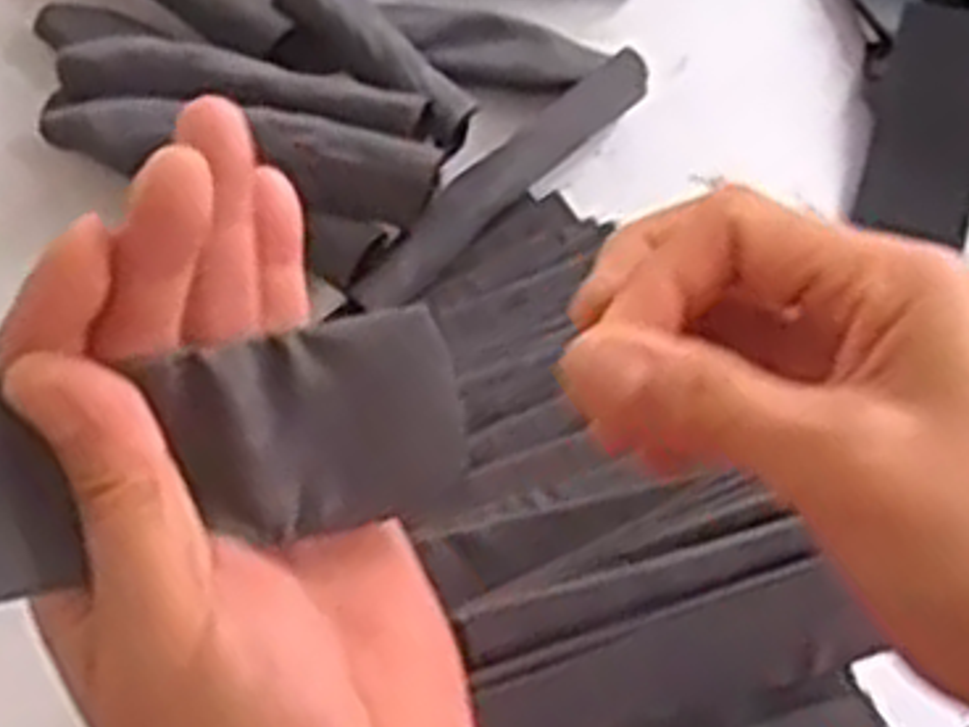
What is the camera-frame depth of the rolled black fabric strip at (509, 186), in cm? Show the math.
Edge pixels: (354, 309), (639, 54)
Physical size across the view: about 15.0 cm
Size in pixels = sqrt((639 - 354)^2 + (309 - 54)^2) = 382 px
Focal length: about 1740 px
Distance = focal length * physical size / size in pixels = 1740 * 15.0 / 382 = 68.3 cm
